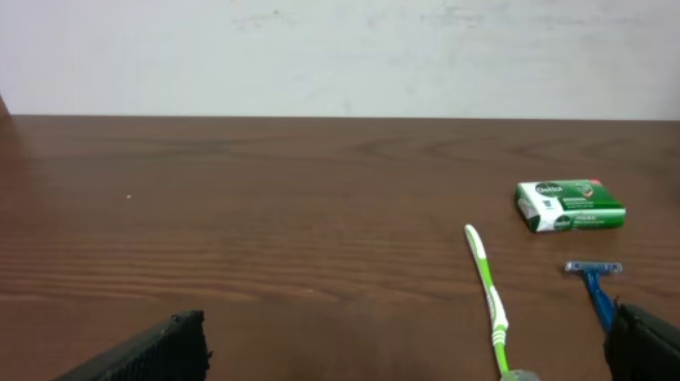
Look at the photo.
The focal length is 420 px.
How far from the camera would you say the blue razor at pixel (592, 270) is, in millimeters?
~339 mm
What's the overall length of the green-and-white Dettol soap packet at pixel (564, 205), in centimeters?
~9.3 cm
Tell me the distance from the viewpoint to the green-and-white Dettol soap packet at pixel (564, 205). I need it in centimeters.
~38.3 cm
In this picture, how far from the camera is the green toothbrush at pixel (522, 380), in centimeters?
~25.3 cm
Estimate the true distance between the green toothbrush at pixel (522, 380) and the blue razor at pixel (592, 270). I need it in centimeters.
~12.8 cm
